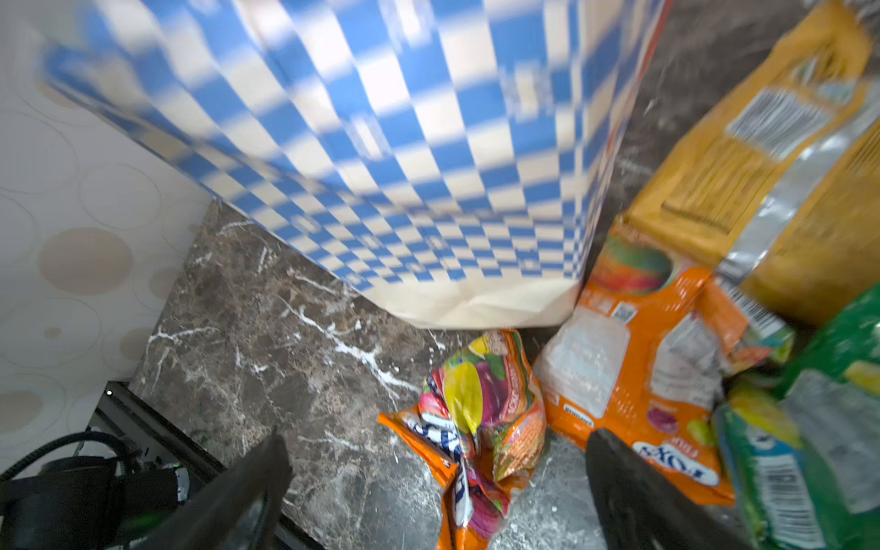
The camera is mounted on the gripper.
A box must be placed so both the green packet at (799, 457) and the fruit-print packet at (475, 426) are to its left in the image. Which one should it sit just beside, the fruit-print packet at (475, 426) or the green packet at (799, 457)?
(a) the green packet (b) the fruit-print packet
(a)
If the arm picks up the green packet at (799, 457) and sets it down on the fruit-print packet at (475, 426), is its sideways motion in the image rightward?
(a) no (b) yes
(a)
